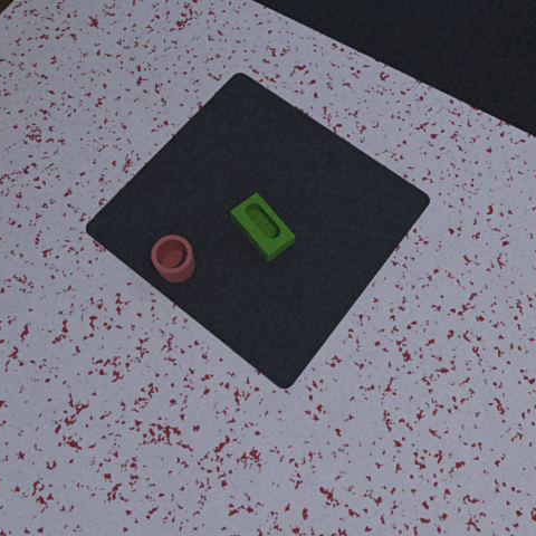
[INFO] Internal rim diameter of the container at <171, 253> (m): 0.030
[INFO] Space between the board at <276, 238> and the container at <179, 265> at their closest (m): 0.055
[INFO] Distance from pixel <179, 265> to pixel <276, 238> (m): 0.100
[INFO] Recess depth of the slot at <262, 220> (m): 0.014
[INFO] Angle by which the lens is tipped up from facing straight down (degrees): 19
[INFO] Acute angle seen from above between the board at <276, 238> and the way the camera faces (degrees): 43
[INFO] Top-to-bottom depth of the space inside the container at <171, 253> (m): 0.028
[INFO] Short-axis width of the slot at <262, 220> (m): 0.017
